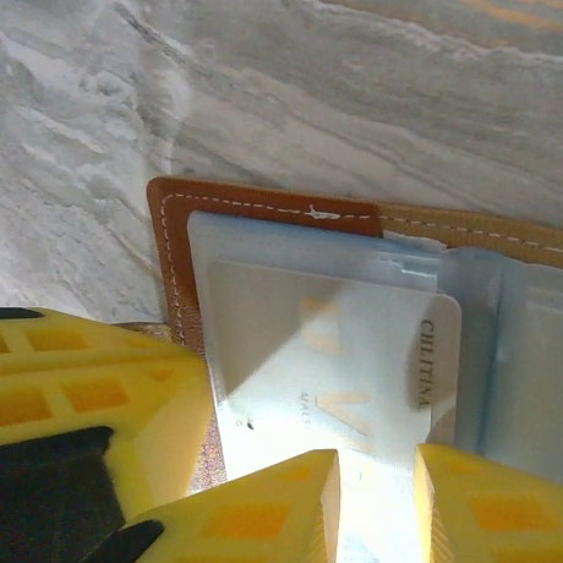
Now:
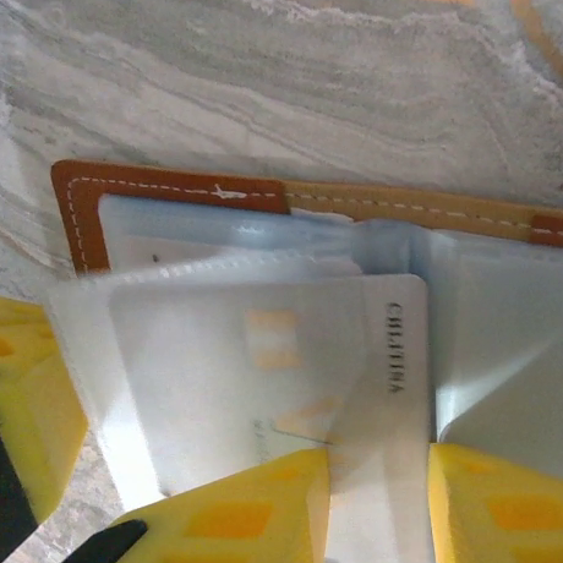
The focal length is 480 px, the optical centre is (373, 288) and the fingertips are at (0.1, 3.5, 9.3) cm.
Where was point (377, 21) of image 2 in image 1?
[559, 62]
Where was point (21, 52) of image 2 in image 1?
[170, 85]
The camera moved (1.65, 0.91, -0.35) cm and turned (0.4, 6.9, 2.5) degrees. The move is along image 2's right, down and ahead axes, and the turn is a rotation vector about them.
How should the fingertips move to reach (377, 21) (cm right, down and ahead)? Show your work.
In image 1: (559, 62)
Lens distortion: small
With the camera's turn undone = (559, 62) rotated by (-0.4, -6.9, -2.5) degrees = (485, 68)
Parallax in x = 485 - 377 = 108 px
Pixels from centre = 485 - 373 = 112 px
Depth = (focal length · move right - pixels from centre · move ahead) / parallax = (480 · 1.65 - 112 · (-0.35)) / 108 = (792 - (-39.2)) / 108 = 831.2 / 108 = 7.7 cm
Right of the camera = (x - centre x) · depth / focal length = (377 - 373) · 7.7 / 480 = 0.1 cm
Down from the camera = (y - centre y) · depth / focal length = (21 - 288) · 7.7 / 480 = -4.3 cm
Offset = (right, down, depth) - fingertips = (0.1, -4.3, 7.7) - (0.1, 3.5, 9.3) = (0.0, -7.8, -1.6) cm
Between the fingers? no
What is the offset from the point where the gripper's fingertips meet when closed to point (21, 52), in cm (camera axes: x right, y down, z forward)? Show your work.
In image 1: (170, 85)
Lens distortion: small
With the camera's turn undone = (170, 85) rotated by (-0.4, -6.9, -2.5) degrees = (89, 87)
Parallax in x = 89 - 21 = 68 px
Pixels from centre = 89 - 373 = -284 px
Depth = (focal length · move right - pixels from centre · move ahead) / parallax = (480 · 1.65 - (-284) · (-0.35)) / 68 = (792 - 99.4) / 68 = 692.6 / 68 = 10.2 cm
Right of the camera = (x - centre x) · depth / focal length = (21 - 373) · 10.2 / 480 = -7.5 cm
Down from the camera = (y - centre y) · depth / focal length = (52 - 288) · 10.2 / 480 = -5.0 cm
Offset = (right, down, depth) - fingertips = (-7.5, -5.0, 10.2) - (0.1, 3.5, 9.3) = (-7.6, -8.5, 0.9) cm
Between the fingers? no
